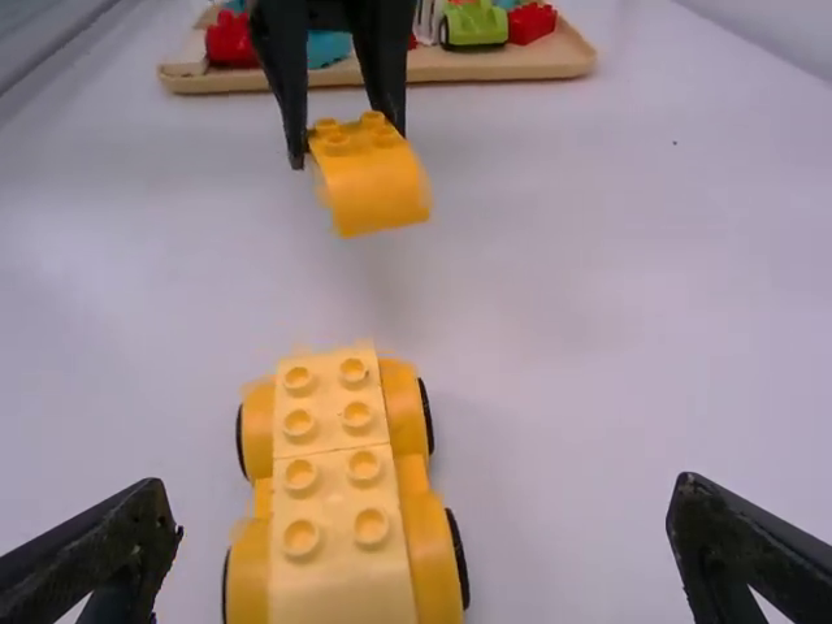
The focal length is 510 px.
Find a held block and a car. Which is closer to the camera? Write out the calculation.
Held block: at (371, 182), depth ≈ 16.5 cm
Car: at (342, 494), depth ≈ 12.8 cm
Depths: 12.8 < 16.5
Closer to the camera: car
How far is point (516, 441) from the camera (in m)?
0.18
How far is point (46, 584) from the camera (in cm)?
6.5
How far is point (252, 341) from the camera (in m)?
0.22
